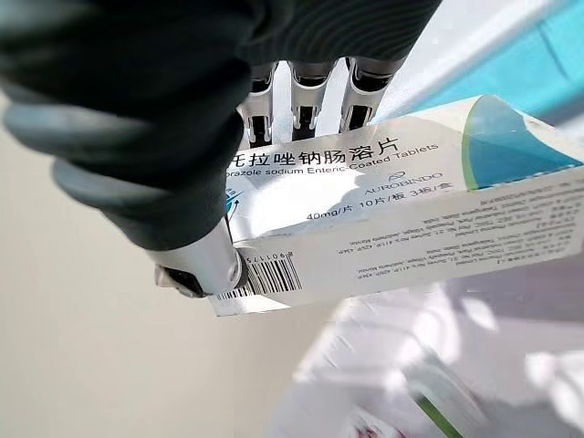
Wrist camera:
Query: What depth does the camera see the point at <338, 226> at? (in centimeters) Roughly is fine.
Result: ~8 centimeters
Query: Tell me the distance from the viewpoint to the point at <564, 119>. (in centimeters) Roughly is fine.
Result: ~17 centimeters
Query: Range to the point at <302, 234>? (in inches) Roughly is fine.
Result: ~3 inches
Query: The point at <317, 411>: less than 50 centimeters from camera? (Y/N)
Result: Y
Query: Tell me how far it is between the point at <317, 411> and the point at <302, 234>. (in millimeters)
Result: ~355 millimeters
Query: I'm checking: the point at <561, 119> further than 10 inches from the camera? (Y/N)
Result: N
